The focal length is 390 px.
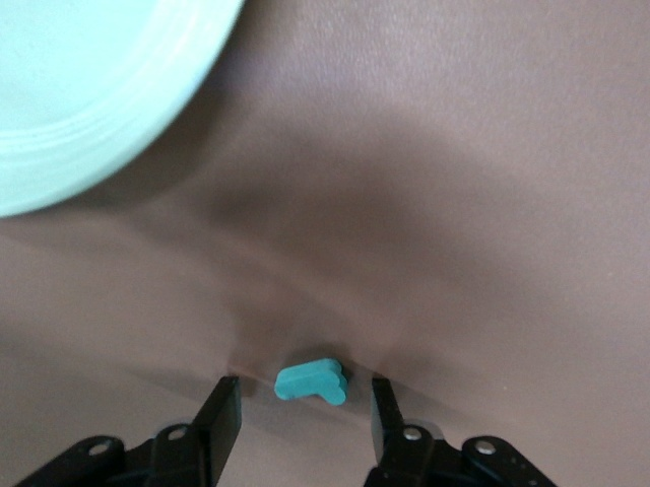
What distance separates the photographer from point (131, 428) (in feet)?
0.55

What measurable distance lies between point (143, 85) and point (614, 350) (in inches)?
6.99

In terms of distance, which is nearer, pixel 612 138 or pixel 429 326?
pixel 612 138

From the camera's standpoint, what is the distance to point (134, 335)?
0.15 m

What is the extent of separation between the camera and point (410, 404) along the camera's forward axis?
0.15m

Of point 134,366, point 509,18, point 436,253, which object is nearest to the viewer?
point 509,18

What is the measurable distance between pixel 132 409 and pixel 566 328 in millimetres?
173

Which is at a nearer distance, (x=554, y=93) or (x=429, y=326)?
(x=554, y=93)

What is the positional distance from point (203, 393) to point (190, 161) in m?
0.09

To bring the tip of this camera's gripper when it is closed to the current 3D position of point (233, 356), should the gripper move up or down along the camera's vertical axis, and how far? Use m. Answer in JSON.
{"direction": "up", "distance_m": 0.020}

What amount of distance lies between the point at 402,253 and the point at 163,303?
0.09m

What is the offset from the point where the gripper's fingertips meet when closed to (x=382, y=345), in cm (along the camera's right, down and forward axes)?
(3.0, -2.6, -1.8)

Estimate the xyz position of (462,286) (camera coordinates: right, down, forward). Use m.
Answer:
(0.047, 0.013, 0.136)

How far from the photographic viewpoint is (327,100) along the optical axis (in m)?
0.12

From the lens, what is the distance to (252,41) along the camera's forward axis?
113 millimetres

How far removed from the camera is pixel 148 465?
4.18 inches

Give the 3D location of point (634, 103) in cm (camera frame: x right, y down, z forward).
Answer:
(8.9, -4.2, 11.4)

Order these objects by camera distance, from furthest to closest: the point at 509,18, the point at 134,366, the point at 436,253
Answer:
1. the point at 134,366
2. the point at 436,253
3. the point at 509,18

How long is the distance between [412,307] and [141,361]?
0.354 feet

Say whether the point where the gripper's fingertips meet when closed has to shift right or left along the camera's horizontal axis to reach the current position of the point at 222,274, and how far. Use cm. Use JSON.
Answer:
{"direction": "left", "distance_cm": 2.7}

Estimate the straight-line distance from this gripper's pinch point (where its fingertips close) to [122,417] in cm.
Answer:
7.8

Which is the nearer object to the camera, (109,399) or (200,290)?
(200,290)

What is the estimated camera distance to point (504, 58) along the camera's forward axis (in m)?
0.11

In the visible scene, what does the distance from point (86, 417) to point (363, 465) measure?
0.12 m

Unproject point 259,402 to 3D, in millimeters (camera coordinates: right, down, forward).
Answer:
(-28, 62, 159)

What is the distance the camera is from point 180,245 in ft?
0.45

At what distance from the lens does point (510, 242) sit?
13.0 centimetres
